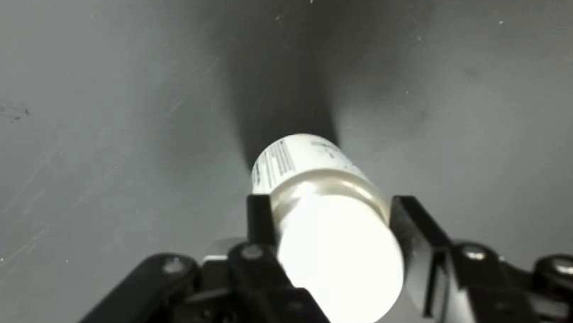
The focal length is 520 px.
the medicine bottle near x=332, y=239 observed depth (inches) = 6.1
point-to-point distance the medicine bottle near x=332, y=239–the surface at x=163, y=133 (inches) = 5.8
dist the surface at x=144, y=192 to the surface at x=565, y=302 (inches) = 8.4
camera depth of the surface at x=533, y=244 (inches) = 11.8
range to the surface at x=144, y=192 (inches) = 11.0
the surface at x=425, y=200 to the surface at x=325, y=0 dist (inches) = 4.7
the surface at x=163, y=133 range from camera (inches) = 10.7
